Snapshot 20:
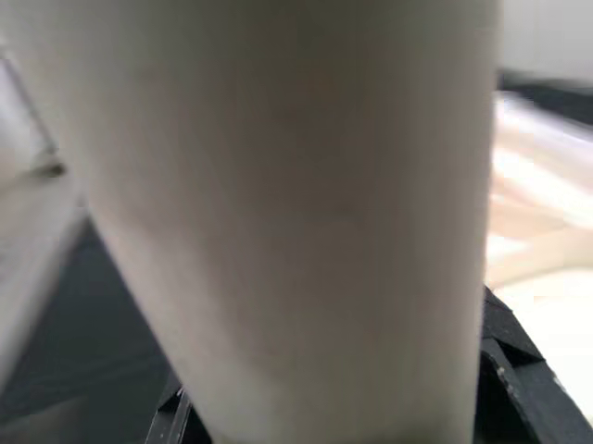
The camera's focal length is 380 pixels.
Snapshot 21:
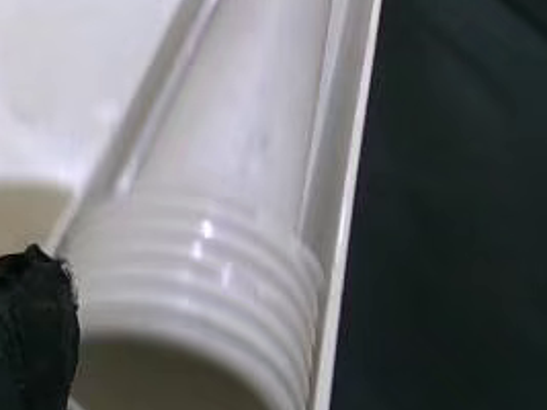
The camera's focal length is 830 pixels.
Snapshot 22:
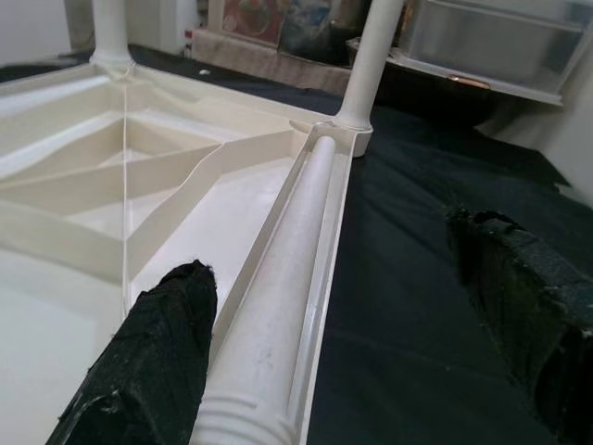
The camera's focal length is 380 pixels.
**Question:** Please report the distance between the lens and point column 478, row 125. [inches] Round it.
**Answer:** In this image, the depth of point column 478, row 125 is roughly 27 inches.

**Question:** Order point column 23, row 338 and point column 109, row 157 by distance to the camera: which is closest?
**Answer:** When point column 23, row 338 and point column 109, row 157 are compared by distance to the camera, the closer is point column 23, row 338.

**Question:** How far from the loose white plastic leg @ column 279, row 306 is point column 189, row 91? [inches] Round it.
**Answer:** Point column 189, row 91 and the loose white plastic leg @ column 279, row 306 sit about 15 inches from each other.

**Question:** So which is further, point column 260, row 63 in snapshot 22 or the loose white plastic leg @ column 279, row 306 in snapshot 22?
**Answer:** In terms of distance to the camera, between point column 260, row 63 in snapshot 22 and the loose white plastic leg @ column 279, row 306 in snapshot 22 the larger belongs to point column 260, row 63 in snapshot 22.

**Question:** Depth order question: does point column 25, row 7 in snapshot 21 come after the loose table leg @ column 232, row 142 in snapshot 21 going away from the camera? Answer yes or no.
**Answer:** Yes.

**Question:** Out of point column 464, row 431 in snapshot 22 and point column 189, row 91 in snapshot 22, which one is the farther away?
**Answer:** Between point column 464, row 431 in snapshot 22 and point column 189, row 91 in snapshot 22, the more distant from the lens is point column 189, row 91 in snapshot 22.

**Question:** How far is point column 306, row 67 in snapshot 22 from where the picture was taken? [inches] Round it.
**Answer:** Point column 306, row 67 in snapshot 22 is at a depth of 39 inches.

